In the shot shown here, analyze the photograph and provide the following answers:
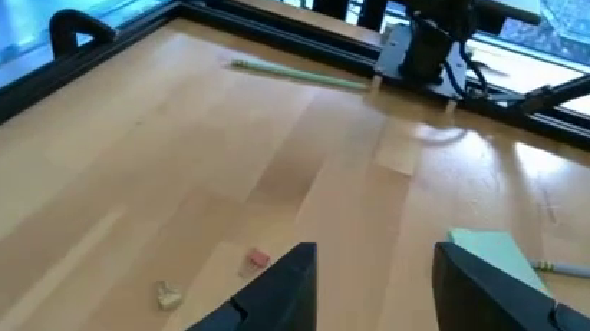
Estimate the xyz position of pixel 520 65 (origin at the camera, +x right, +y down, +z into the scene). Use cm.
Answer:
(37.9, -16.9, 76.3)

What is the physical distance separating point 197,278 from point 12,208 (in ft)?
0.511

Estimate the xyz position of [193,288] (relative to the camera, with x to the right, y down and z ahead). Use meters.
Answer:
(-0.073, 0.090, 0.337)

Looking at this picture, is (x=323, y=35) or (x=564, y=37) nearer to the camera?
(x=323, y=35)

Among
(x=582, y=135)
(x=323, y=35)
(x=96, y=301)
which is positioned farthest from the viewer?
(x=323, y=35)

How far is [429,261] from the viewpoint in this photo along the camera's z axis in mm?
400

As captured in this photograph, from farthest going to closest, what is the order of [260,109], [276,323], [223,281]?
1. [260,109]
2. [223,281]
3. [276,323]

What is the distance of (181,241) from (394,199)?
0.686 ft

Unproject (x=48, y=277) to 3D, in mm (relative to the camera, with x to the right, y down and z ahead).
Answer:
(-168, 77, 323)

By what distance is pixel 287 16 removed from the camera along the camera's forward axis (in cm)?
72.6

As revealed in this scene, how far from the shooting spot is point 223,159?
0.459 m

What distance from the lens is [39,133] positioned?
17.35 inches

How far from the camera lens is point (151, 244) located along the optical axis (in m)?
0.363

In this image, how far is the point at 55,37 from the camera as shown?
0.573 metres

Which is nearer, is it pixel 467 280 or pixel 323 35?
pixel 467 280

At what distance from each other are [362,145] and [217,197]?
0.613 feet

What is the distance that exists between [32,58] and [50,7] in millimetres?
527

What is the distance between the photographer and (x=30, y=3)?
8.292 ft

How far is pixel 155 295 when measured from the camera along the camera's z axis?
32.6 centimetres

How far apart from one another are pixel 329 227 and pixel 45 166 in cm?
25.0

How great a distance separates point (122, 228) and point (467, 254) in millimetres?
327

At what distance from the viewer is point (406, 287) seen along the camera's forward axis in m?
0.372
